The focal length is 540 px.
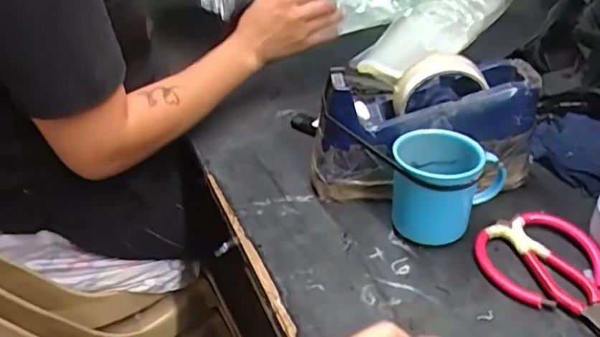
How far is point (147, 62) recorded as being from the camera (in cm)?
71.9

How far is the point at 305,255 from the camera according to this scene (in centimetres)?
48.5

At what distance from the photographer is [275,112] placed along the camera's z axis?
2.196 ft

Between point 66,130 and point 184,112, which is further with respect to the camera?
point 184,112

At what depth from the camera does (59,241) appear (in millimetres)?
720

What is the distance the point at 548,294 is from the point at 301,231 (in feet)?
0.711

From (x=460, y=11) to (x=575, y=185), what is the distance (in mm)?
338

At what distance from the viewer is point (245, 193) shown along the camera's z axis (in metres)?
0.553

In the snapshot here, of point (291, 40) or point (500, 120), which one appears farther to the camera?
point (291, 40)

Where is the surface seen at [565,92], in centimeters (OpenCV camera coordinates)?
(30.1, -8.7, 61.4)

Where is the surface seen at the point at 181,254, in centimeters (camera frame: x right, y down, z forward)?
(-16.0, 11.6, 73.2)

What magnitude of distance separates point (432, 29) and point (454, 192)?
15.76 inches

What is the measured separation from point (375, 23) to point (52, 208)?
53.8 cm

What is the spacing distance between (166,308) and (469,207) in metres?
0.514

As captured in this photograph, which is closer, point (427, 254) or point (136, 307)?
point (427, 254)

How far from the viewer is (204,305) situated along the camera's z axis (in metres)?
0.859

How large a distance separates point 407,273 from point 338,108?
6.18 inches

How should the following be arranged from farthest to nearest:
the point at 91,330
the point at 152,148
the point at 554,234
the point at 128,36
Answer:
the point at 91,330, the point at 128,36, the point at 152,148, the point at 554,234

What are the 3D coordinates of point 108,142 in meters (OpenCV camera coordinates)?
(-0.191, -0.026, 0.539)

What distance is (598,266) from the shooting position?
0.440 meters

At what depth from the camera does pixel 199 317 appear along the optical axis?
0.864 meters

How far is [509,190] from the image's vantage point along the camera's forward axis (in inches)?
20.79

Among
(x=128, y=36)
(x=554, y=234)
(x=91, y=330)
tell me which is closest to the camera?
(x=554, y=234)
